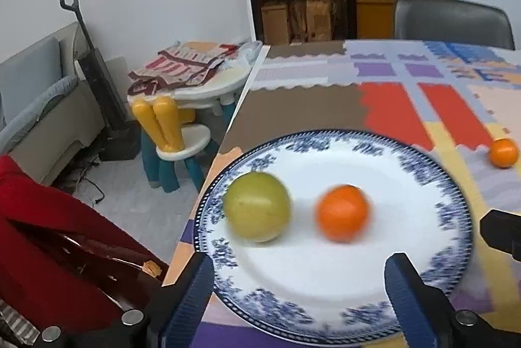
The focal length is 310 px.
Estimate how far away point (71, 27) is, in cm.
130.0
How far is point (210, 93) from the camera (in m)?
1.10
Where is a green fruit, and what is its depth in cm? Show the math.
Position in the image: (257, 205)
Edges: (242, 175), (273, 238)
Span in pixels = √((273 - 242)² + (238 - 175)²) = 70 px
Actual span ≈ 4.7 cm
Distance from the camera = focal length · actual span / span in pixels = 310 · 4.7 / 70 = 20.8 cm
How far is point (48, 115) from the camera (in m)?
1.21
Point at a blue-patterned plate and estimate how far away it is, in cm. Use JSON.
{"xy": [306, 288], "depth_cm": 19.0}
